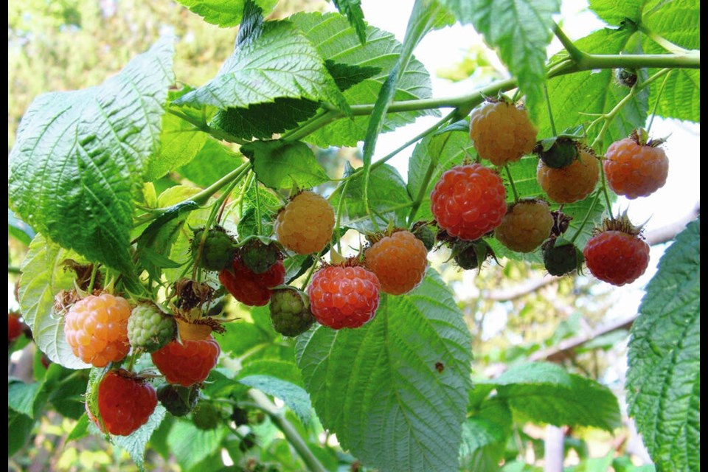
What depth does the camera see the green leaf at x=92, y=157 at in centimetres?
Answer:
26cm
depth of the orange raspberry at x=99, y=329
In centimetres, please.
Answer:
28cm
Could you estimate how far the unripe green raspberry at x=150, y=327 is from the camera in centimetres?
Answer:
28cm
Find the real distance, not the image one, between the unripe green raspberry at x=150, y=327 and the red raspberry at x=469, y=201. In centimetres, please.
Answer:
9cm
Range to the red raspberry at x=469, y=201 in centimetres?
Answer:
28cm
